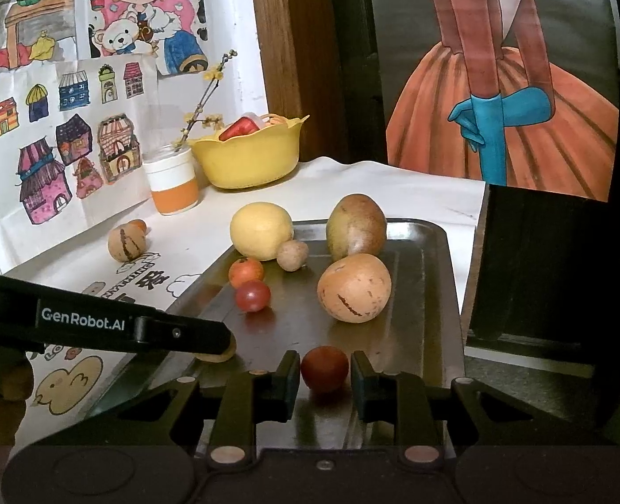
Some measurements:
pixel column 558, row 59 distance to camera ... 19.1 inches.
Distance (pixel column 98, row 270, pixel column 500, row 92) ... 32.7 inches.
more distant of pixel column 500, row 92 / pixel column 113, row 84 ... Pixel column 500, row 92.
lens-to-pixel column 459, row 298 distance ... 8.6 inches.
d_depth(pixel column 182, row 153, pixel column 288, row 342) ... 10.4 inches.
